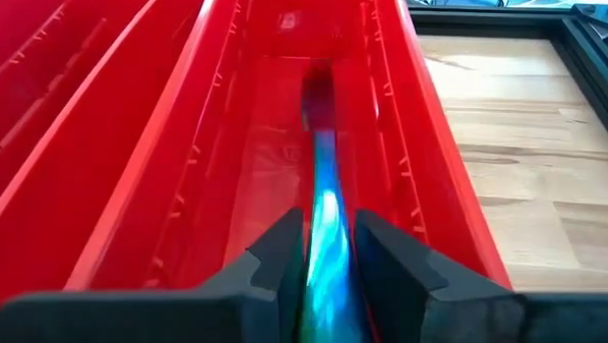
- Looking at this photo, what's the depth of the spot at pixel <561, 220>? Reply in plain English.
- The camera sees the spot at pixel <561, 220> at a depth of 19.6 cm.
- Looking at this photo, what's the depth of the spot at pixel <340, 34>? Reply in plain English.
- The camera sees the spot at pixel <340, 34> at a depth of 26.7 cm.
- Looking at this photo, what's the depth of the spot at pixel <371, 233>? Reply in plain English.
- The camera sees the spot at pixel <371, 233> at a depth of 8.7 cm.
